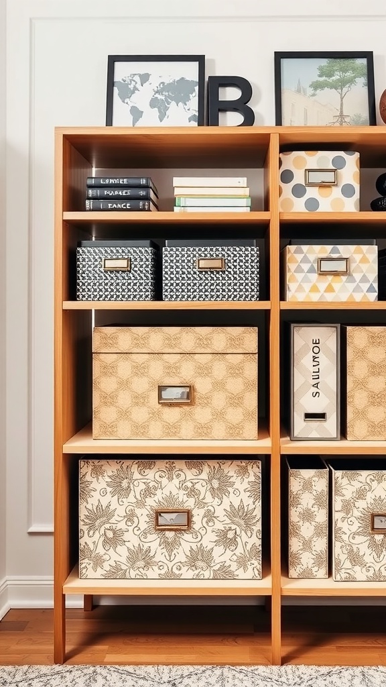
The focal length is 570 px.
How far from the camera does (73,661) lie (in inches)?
68.0

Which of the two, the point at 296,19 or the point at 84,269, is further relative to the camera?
the point at 296,19

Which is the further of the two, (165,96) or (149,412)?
(165,96)

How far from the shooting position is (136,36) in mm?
2084

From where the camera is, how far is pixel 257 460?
5.67 ft

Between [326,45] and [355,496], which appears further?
[326,45]

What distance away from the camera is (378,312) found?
2.09 m

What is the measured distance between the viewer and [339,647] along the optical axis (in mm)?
1811

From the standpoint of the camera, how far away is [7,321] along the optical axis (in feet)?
6.90

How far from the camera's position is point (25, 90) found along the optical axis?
81.9 inches

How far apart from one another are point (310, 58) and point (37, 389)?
156 cm

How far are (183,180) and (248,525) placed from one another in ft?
3.48

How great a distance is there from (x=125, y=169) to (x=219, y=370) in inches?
35.2

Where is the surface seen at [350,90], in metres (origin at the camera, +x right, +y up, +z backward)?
(0.56, 0.90, -2.04)

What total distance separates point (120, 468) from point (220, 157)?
3.55ft

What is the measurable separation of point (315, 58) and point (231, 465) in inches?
57.5

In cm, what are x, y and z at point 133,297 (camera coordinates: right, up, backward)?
(-18, 14, -172)

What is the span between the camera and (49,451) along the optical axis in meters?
2.12

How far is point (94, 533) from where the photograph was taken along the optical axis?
1737mm

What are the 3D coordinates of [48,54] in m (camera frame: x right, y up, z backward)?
(-0.53, 1.06, -2.09)

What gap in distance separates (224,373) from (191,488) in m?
0.36
